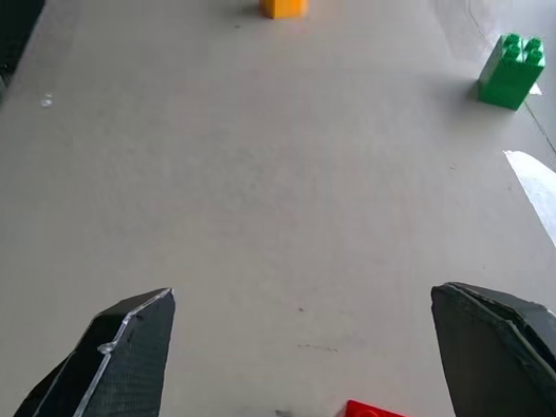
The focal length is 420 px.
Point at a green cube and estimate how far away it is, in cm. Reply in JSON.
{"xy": [516, 62], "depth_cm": 29.1}
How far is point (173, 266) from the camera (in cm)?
22.2
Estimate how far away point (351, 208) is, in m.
0.25
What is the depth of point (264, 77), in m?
0.31
